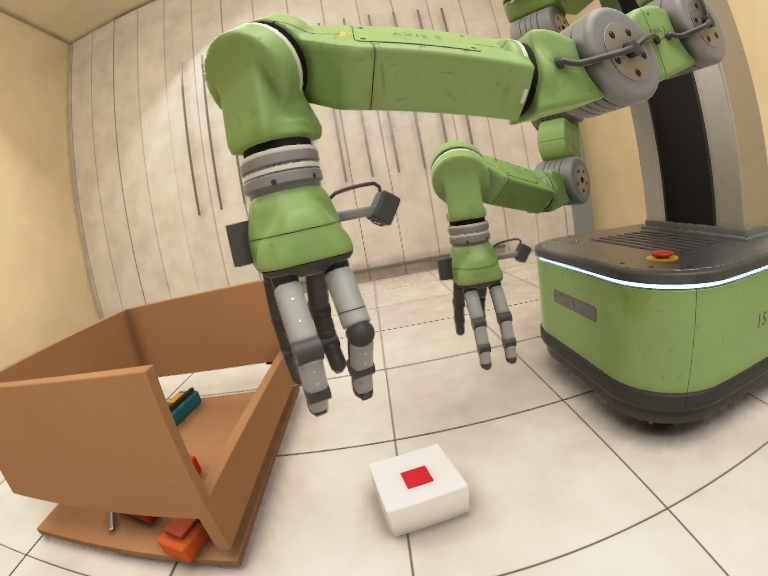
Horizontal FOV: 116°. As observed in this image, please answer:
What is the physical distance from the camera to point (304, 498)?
47.0 cm

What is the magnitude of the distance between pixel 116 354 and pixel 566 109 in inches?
35.85

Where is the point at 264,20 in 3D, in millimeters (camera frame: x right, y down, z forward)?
(-87, -196, 219)

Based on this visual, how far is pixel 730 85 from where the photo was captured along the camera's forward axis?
0.358m

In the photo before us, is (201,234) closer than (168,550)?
No

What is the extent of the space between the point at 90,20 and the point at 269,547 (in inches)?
118.03

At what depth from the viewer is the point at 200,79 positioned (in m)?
1.779

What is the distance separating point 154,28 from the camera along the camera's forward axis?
5.498 feet

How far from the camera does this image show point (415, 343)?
1013 millimetres

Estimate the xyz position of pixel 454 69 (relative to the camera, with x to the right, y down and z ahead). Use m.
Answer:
(0.051, -0.157, 0.237)

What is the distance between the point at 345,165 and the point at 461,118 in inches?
27.17

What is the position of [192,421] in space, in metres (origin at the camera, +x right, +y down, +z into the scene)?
(-0.410, 0.285, 0.702)

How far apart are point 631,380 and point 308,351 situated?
1.430 ft

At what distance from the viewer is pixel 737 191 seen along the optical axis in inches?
15.93

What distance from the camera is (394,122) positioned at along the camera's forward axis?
189.5 cm

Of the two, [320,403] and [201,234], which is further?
[201,234]

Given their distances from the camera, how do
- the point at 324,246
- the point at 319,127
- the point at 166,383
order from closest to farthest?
the point at 324,246
the point at 319,127
the point at 166,383

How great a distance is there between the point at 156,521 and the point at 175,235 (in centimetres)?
189.7

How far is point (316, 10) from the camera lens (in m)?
1.736

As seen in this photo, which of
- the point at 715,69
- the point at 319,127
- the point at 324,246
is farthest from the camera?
the point at 715,69

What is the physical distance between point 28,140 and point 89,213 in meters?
0.654

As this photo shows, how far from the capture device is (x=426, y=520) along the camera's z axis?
1.253 ft

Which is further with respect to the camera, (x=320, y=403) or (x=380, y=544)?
(x=380, y=544)
